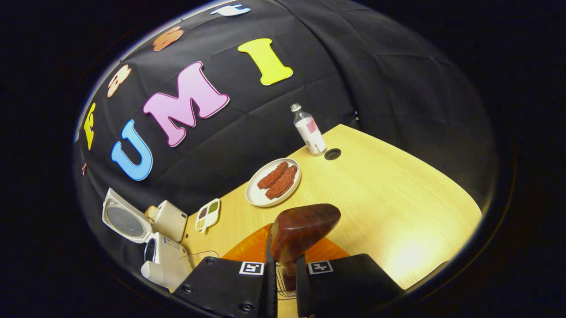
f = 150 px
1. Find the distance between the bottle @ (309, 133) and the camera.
approx. 41.7 cm
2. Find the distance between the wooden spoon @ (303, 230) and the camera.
approx. 5.9 cm
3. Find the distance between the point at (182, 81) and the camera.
approx. 41.1 cm
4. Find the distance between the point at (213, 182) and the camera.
approx. 66.3 cm
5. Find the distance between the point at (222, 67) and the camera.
approx. 45.0 cm
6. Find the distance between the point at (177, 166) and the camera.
approx. 56.8 cm
